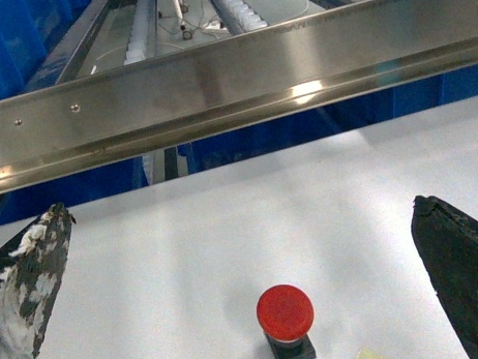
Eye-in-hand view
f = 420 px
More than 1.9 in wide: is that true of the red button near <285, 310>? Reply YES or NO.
NO
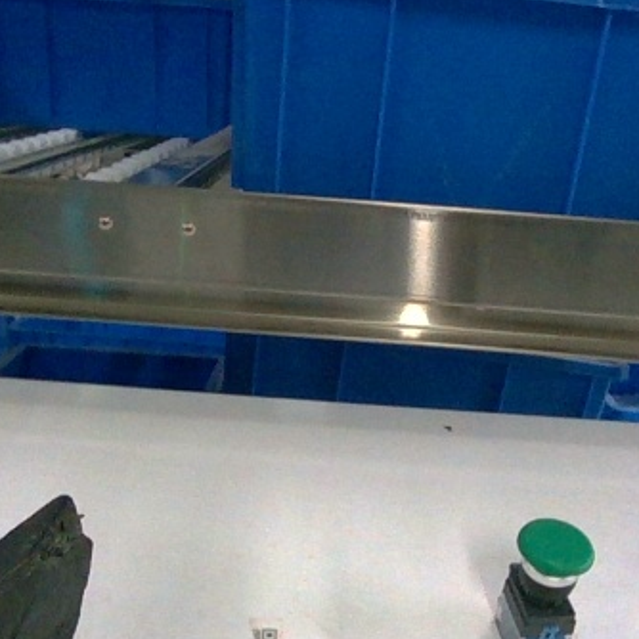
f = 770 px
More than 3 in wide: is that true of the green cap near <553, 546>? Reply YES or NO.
NO
